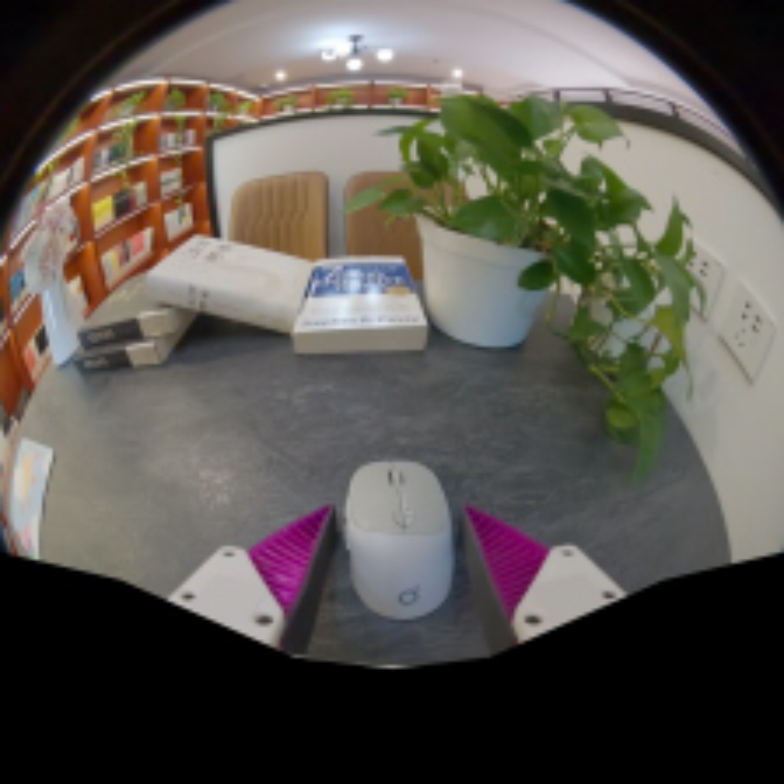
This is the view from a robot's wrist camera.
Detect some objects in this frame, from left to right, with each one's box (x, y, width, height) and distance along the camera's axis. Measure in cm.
1. thick white book: [147, 234, 165, 98], 32.1 cm
2. brown chair: [228, 172, 101, 90], 97.4 cm
3. thick white book: [294, 256, 133, 98], 33.8 cm
4. brown chair: [343, 172, 81, 108], 80.9 cm
5. white computer mouse: [346, 462, 109, 158], 16.1 cm

